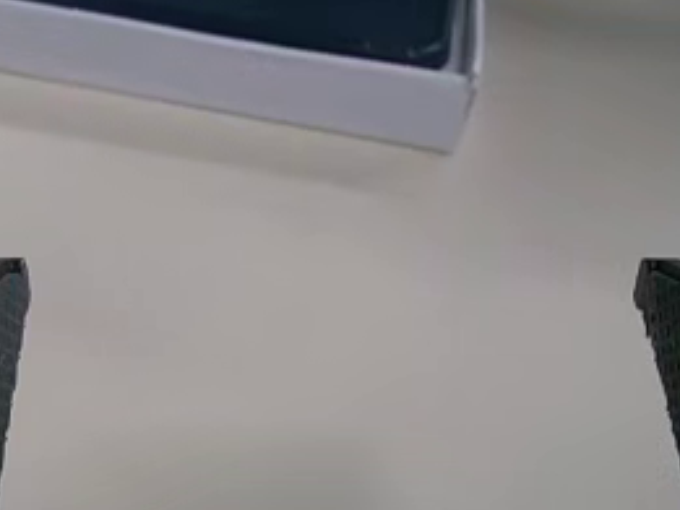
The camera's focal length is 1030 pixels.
Along the camera's viewing axis, the shallow white box seen at (108, 58) is 232 millimeters out.
The spot at (444, 29) has a depth from the camera of 242 millimeters.
The z-distance from the camera to the spot at (467, 45) is 243 millimeters.
Relative to the camera, the spot at (63, 84) sits at a depth of 240 millimeters.
Seen from the camera, the spot at (27, 32) lies at a depth of 228 millimeters.
